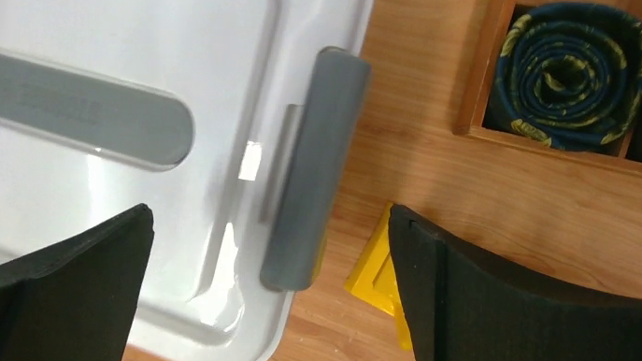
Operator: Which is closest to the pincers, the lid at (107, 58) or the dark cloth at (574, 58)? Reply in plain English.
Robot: The closer one is the lid.
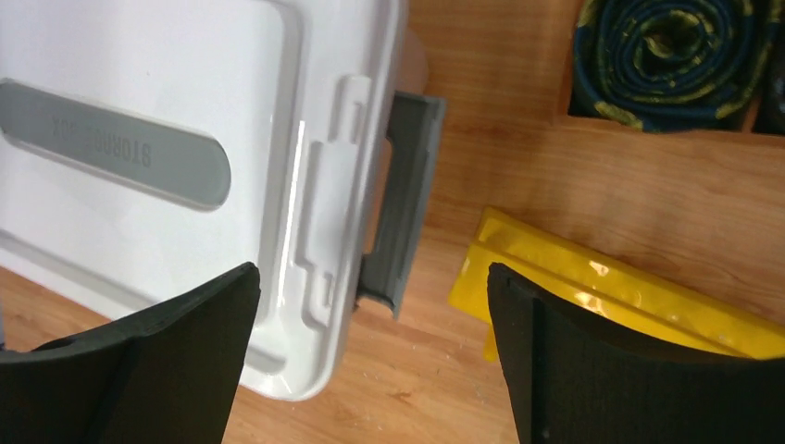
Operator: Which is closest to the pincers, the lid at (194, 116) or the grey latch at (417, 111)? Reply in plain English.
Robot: The closer one is the grey latch.
